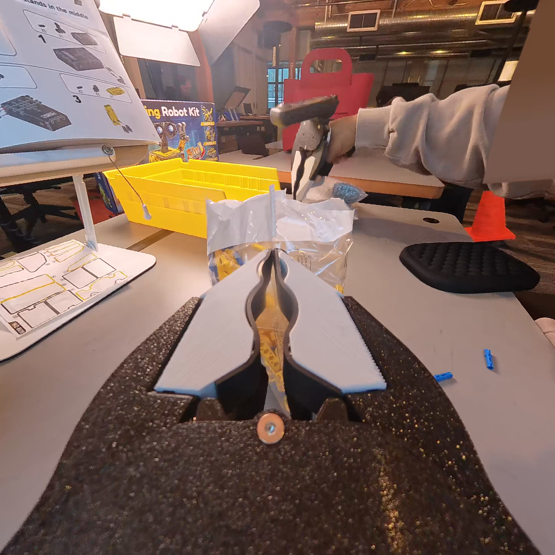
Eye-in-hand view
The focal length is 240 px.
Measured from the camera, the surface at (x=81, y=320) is 0.28 meters away.
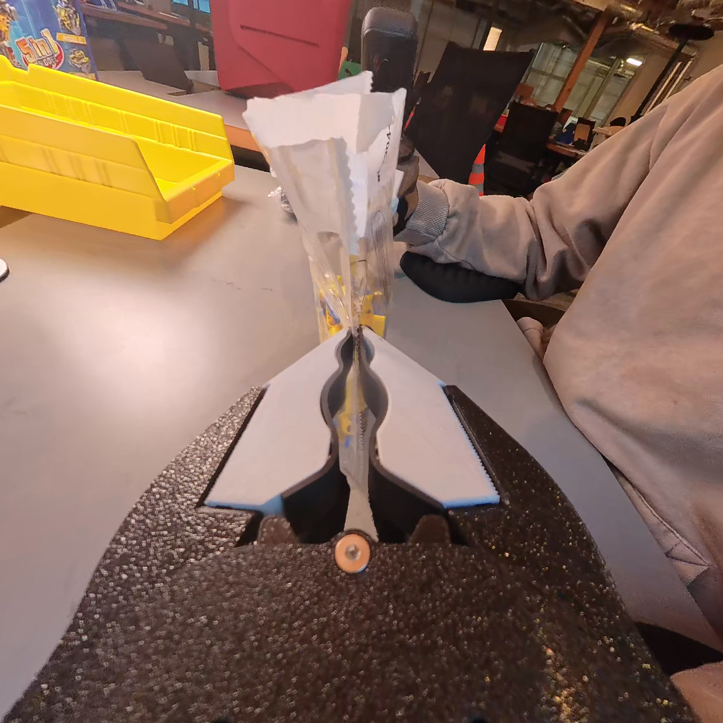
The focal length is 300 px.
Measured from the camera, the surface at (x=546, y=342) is 0.38 meters away.
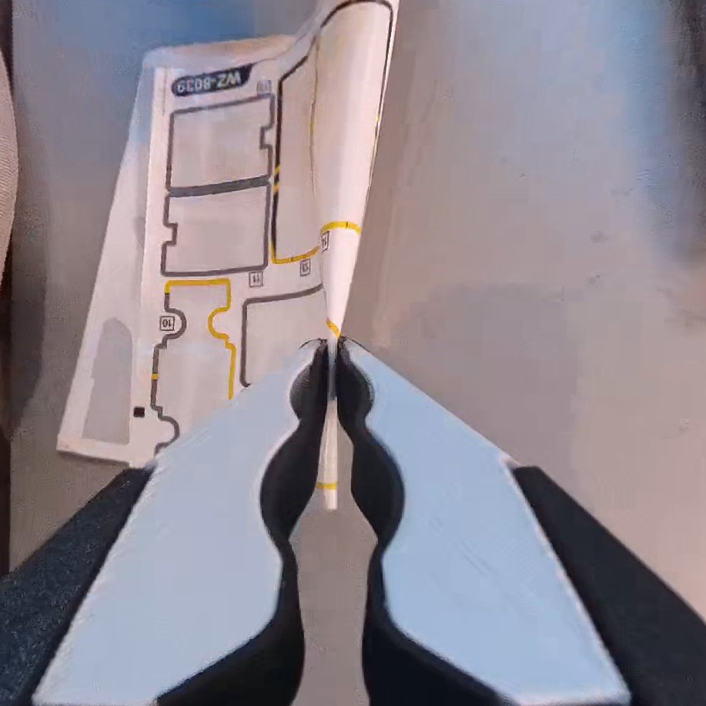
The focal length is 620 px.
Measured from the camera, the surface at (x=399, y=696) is 0.07 meters away.
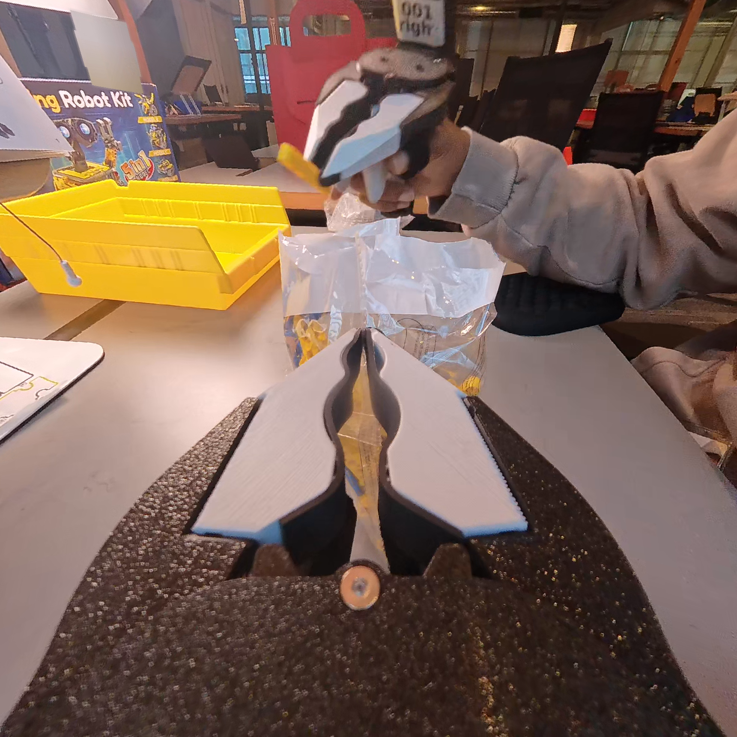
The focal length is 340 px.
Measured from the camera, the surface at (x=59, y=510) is 0.22 meters away.
